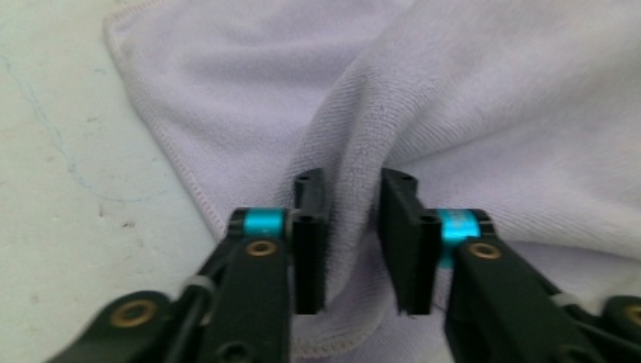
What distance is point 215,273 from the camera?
0.228 feet

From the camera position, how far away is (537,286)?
60mm

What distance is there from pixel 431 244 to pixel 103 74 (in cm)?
19.5

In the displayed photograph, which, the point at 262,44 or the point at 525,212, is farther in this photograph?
the point at 262,44

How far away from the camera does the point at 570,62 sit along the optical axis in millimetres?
132

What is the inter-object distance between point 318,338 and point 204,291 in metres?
0.05

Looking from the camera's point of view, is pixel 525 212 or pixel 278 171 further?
pixel 278 171

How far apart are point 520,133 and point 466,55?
41 mm

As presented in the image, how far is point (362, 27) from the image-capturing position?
20.4cm

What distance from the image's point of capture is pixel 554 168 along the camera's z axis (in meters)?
0.14

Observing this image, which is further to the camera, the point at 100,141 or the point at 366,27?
the point at 366,27

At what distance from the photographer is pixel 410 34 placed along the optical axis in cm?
12.0

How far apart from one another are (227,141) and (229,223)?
0.09 meters

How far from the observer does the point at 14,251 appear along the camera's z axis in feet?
0.44

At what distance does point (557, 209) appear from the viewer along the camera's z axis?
0.392 feet

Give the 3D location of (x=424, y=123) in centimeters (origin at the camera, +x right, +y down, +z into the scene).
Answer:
(3.5, -2.0, 11.0)

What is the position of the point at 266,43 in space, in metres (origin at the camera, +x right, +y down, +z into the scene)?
(-0.032, -0.083, 0.196)
